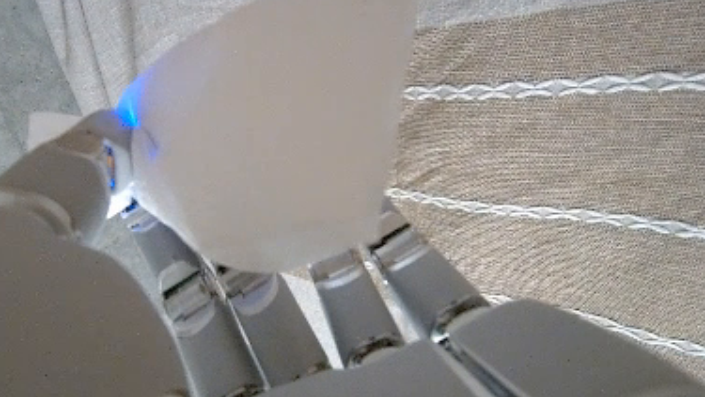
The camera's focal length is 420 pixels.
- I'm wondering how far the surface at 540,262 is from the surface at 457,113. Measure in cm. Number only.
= 16.2
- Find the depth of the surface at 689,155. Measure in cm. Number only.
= 38.9
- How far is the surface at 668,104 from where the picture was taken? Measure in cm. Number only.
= 38.2
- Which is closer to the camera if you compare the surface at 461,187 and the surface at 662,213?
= surface at 662,213
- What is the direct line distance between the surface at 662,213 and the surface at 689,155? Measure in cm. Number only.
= 4.6
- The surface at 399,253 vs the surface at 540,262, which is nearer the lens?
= surface at 399,253
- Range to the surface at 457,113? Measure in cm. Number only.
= 45.4
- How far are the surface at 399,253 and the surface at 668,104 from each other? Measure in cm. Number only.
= 34.2
